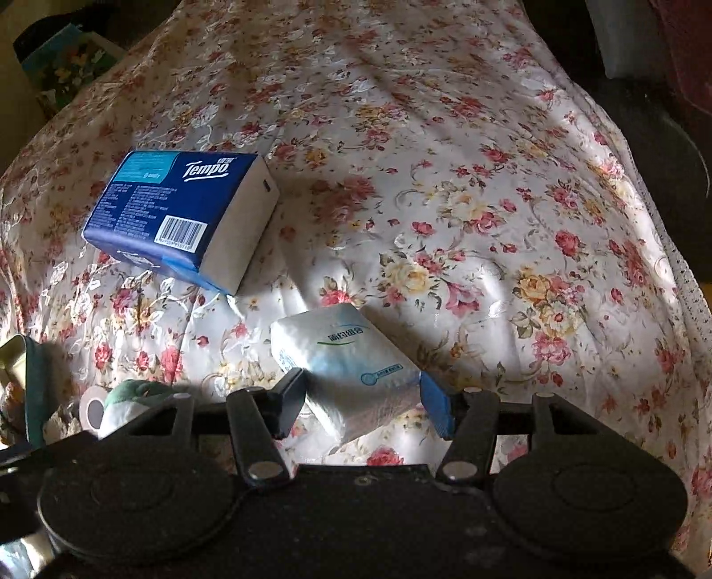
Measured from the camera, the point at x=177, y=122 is 348 millimeters away.
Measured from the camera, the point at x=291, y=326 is 154 millimeters away.
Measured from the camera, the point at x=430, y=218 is 243 millimeters away.
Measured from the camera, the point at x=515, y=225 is 232 millimeters away.
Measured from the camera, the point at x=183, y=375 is 216 millimeters away.
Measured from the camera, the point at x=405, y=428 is 178 millimeters away.
